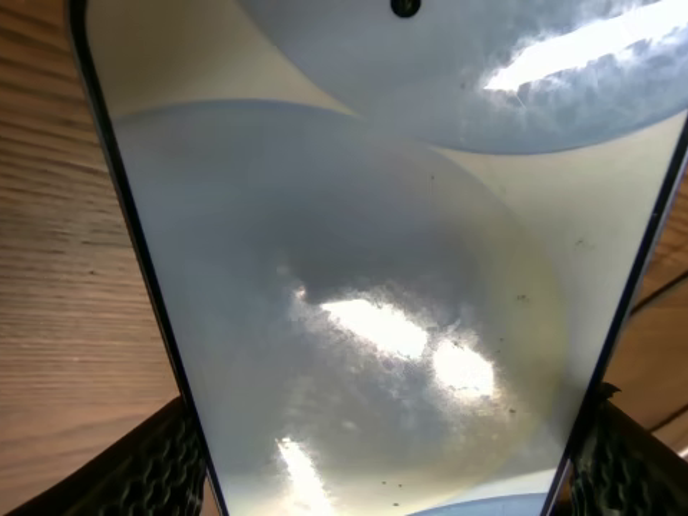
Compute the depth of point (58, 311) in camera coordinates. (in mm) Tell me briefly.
The camera sees point (58, 311) at a depth of 165 millimeters.
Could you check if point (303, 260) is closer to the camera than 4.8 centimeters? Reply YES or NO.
NO
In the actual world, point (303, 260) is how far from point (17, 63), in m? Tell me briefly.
Point (303, 260) and point (17, 63) are 0.099 meters apart.
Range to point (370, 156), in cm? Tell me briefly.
Relative to the camera, point (370, 156) sits at a depth of 6.4 centimeters.
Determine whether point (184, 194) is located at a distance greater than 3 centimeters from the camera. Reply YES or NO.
YES
